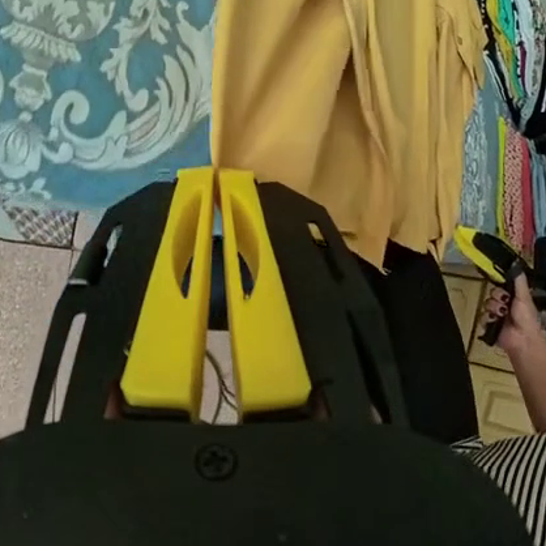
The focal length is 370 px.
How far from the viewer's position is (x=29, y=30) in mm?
134

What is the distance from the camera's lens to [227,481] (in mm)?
53

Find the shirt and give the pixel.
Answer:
(316,4)

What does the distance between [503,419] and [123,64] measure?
202.4 centimetres

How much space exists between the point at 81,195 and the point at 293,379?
0.20 meters

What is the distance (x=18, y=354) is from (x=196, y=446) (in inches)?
32.31

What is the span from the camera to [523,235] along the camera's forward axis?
1.10 metres

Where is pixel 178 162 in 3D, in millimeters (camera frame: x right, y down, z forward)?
(-61, -71, 225)

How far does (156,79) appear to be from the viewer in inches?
7.70

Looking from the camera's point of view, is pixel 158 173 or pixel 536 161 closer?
pixel 158 173

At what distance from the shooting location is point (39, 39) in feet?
0.46

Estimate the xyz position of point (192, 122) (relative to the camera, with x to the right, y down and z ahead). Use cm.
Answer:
(-5.2, -9.9, 22.3)

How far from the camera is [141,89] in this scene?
0.19 metres

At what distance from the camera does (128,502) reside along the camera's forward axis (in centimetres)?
4.9

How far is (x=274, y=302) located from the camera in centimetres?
8.3

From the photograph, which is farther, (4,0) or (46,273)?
(46,273)

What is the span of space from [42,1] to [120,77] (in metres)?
0.07

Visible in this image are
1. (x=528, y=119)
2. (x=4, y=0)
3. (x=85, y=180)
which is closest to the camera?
(x=4, y=0)
